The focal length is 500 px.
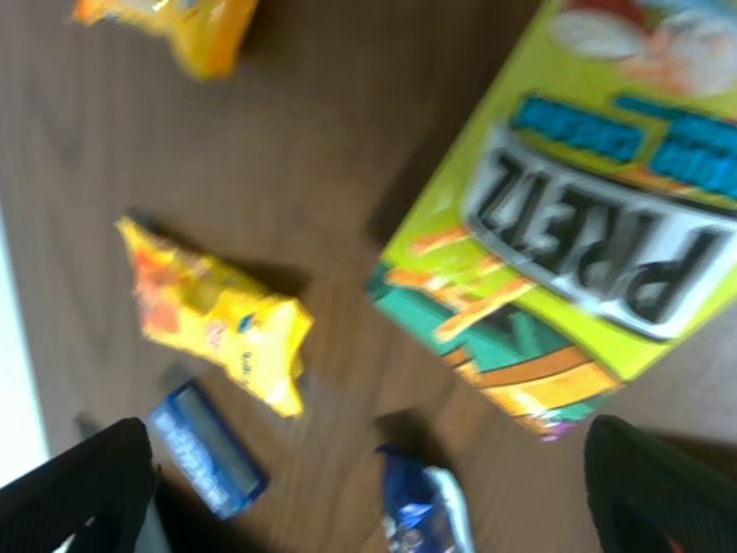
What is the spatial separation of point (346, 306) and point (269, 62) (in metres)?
0.101

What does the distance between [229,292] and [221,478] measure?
0.401 feet

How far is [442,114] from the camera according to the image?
0.161 metres

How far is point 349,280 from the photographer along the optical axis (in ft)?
0.679

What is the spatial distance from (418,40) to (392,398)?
143mm

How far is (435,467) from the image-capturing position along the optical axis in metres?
0.222

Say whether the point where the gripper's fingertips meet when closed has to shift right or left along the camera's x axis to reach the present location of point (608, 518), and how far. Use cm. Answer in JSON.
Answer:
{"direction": "right", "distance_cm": 4.5}

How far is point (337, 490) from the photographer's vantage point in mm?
264

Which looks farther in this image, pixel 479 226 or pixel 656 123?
pixel 479 226

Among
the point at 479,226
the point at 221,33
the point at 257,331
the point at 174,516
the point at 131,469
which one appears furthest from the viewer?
the point at 174,516

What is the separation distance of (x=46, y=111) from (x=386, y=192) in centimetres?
21.4

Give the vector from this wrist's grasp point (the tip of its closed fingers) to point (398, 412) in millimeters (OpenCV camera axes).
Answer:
(15, 26, 126)

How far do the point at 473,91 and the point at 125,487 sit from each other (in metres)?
0.138

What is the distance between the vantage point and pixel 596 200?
0.393ft

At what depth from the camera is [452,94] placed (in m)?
0.158

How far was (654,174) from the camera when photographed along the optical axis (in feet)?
0.365

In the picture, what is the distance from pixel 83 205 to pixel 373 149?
199 mm

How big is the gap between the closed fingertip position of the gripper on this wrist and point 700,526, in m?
0.054

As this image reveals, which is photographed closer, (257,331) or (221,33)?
(221,33)

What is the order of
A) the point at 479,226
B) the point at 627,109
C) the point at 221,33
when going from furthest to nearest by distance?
the point at 221,33 → the point at 479,226 → the point at 627,109

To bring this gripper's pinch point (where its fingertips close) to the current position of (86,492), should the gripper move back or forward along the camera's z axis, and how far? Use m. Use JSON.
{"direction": "back", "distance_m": 0.021}

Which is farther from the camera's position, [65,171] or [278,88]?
[65,171]

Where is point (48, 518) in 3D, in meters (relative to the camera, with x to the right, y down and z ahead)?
(-0.043, 0.032, 0.065)

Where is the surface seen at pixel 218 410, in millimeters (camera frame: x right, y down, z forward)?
(-88, 79, 292)

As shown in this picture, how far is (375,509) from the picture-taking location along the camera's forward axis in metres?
0.254

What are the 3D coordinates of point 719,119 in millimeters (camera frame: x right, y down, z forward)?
(72, -32, 102)

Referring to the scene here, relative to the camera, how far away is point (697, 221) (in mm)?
111
